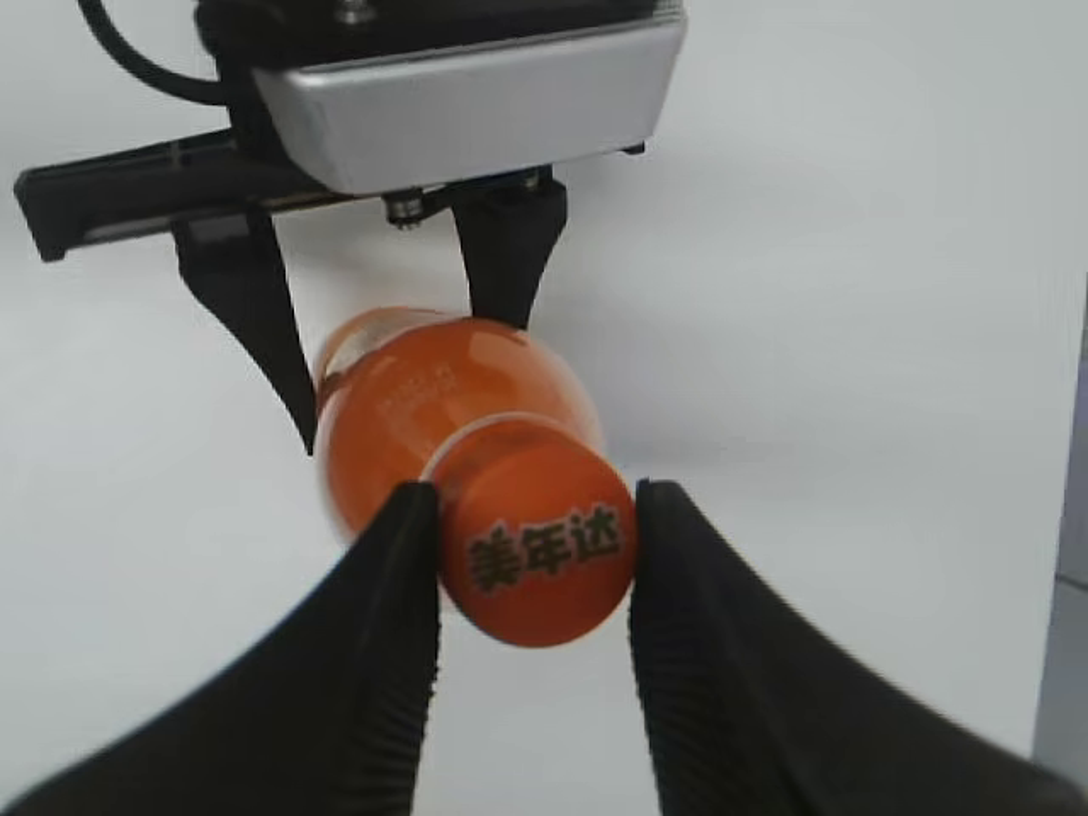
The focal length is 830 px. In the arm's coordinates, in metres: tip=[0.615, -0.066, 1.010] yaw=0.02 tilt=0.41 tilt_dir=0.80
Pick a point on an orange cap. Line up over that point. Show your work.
Orange cap: at (539, 548)
Spot straight below the gripper: (540, 552)
Error right in the picture ≈ -0.003 m
Error up in the picture ≈ 0.003 m
Picture right, in the arm's axes = (cos(yaw), sin(yaw)) = (cos(0.02), sin(0.02)) = (1.000, 0.020)
Picture up, in the arm's axes = (-sin(yaw), cos(yaw)) = (-0.020, 1.000)
Move = error right × picture right + error up × picture up = -0.003 × (1.000, 0.020) + 0.003 × (-0.020, 1.000) = (-0.003, 0.003) m
Target = tip + move = (0.615, -0.066) + (-0.003, 0.003) = (0.612, -0.063) m
Distance to move = √((-0.003)² + 0.003²) = 0.004 m
Lined up already (within 0.02 m)? 0.004 < 0.02, so yes
